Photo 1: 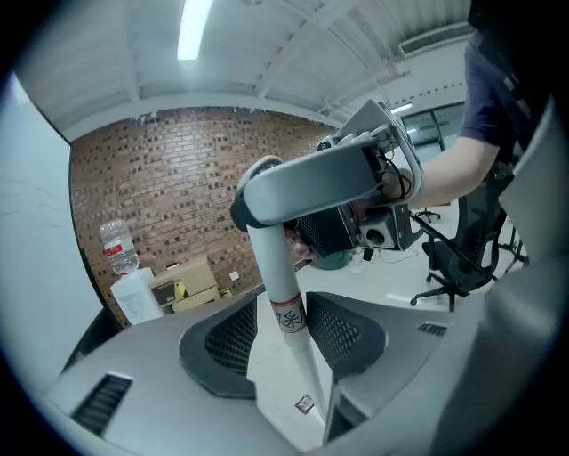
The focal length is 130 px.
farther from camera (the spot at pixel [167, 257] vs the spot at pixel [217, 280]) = The spot at pixel [217, 280]
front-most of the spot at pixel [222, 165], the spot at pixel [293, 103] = The spot at pixel [222, 165]
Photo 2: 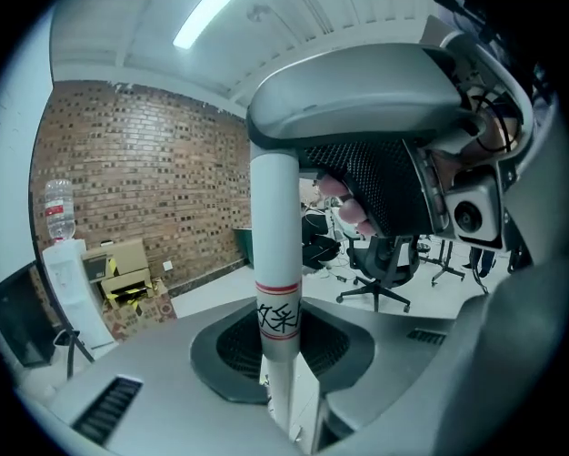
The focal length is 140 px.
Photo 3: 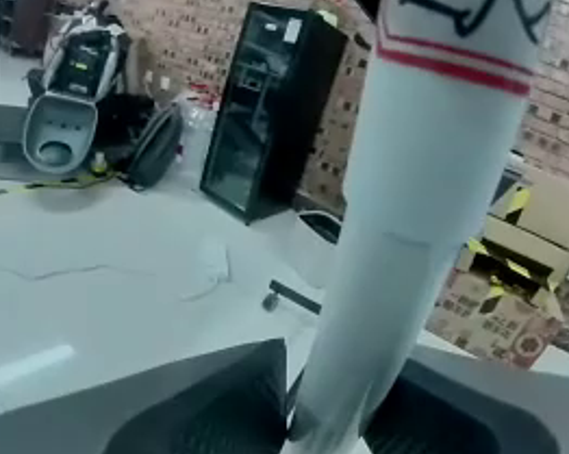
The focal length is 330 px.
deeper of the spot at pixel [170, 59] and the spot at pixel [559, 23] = The spot at pixel [170, 59]
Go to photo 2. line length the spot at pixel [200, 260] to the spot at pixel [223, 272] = 0.39 m
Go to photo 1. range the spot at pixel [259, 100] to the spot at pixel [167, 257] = 2.47 m
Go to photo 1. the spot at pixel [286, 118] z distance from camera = 1.93 m
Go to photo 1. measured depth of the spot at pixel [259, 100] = 1.67 m
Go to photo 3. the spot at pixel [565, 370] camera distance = 1.17 m
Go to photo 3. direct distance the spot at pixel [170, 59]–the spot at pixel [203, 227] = 1.54 m
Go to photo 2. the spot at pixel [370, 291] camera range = 1.10 m
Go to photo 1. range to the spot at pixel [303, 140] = 2.13 m
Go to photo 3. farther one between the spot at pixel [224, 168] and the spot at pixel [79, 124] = The spot at pixel [224, 168]
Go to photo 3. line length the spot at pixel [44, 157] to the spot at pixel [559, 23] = 2.33 m
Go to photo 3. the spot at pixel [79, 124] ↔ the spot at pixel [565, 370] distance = 2.48 m
